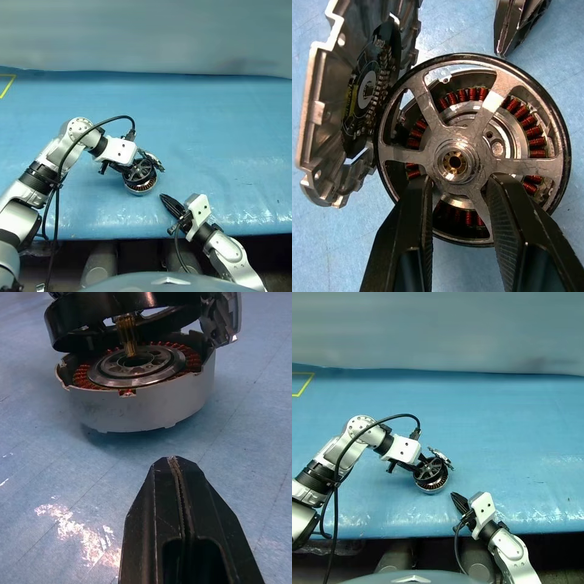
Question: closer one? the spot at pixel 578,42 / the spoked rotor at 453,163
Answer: the spoked rotor at 453,163

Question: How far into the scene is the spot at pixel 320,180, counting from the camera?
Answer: Around 2.8 in.

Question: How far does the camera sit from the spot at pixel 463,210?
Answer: 4.3 in from the camera.

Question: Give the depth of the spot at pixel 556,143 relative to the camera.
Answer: I'd say 3.6 in.

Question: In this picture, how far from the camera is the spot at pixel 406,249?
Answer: Roughly 2.3 in.

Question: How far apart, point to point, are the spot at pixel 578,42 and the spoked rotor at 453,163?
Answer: Close to 5.0 in.

